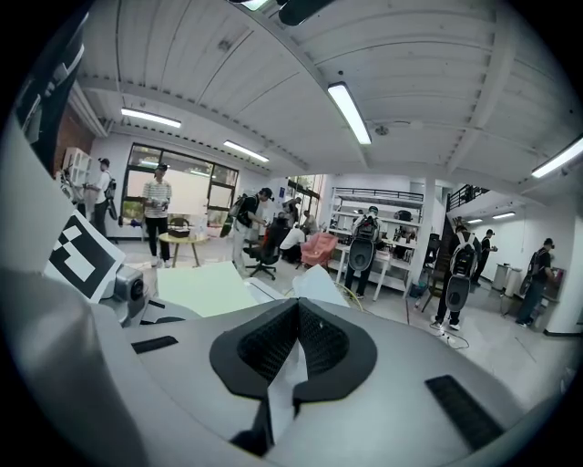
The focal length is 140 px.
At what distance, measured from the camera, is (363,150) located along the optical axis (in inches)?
96.15

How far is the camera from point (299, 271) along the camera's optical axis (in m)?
2.878

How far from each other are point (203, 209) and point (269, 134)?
8.841 ft

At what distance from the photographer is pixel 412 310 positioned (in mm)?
1668

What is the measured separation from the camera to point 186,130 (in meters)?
2.317

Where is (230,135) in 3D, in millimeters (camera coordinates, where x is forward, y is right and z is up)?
(2627, -1587, 2294)

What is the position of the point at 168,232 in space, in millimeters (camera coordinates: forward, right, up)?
(1281, -1525, 22)

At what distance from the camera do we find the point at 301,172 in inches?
166.57

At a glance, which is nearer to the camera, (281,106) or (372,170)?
(281,106)

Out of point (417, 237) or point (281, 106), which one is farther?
point (417, 237)

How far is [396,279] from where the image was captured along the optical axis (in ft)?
8.520

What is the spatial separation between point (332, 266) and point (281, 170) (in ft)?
11.947

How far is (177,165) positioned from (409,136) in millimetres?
5469

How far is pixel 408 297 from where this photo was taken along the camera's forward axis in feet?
6.836

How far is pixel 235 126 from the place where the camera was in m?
2.141

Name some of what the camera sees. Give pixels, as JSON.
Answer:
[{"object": "sheet", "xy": [314, 284]}]

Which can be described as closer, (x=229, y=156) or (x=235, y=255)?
(x=235, y=255)

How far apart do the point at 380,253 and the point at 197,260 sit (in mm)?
2898
